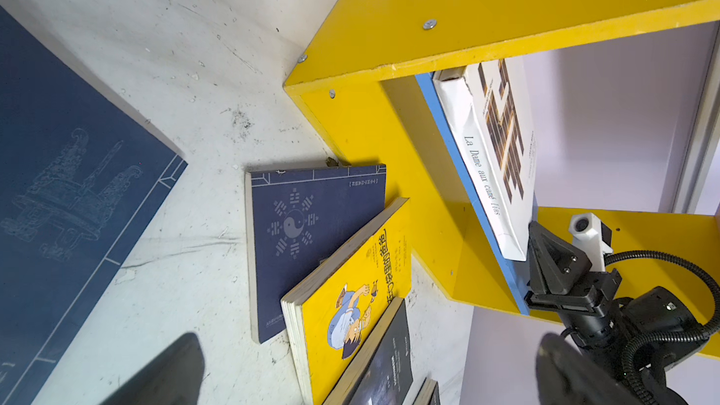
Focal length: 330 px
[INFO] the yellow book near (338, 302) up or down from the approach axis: Down.
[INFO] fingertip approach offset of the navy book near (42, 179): 8.4 centimetres.
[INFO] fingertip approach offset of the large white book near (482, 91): 19.2 centimetres.
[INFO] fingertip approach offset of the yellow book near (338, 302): 17.3 centimetres.
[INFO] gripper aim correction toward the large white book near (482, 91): 8.7 centimetres to the right / 2.0 centimetres up.
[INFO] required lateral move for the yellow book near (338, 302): Left.
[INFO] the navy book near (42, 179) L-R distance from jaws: 16.1 centimetres to the left.
